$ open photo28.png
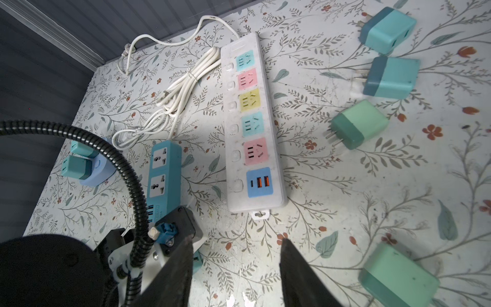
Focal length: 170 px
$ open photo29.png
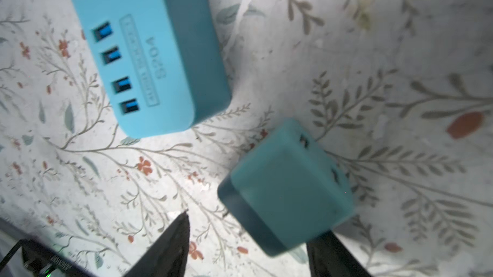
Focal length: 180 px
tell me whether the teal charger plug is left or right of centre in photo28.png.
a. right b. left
a
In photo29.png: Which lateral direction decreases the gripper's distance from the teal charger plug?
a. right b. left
b
